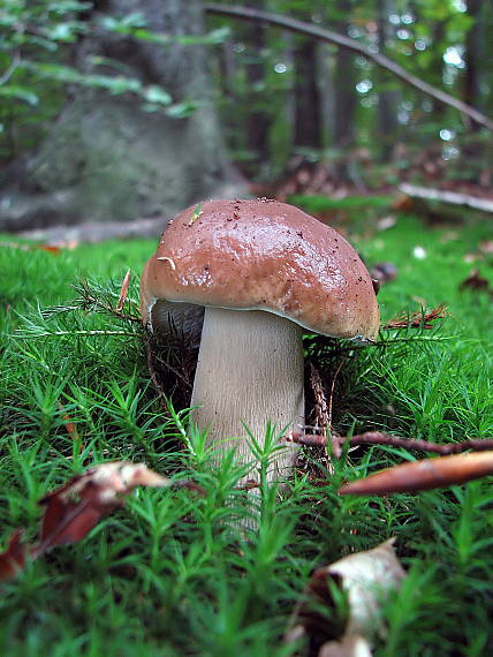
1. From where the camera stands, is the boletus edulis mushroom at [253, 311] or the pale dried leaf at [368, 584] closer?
the pale dried leaf
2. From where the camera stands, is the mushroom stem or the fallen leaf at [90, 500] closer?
the fallen leaf
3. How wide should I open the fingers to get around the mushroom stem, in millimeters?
51 mm
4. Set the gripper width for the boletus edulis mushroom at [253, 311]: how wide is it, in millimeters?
104 mm
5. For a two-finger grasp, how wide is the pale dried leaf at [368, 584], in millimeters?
33 mm
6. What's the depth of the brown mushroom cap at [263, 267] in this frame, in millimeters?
291 mm
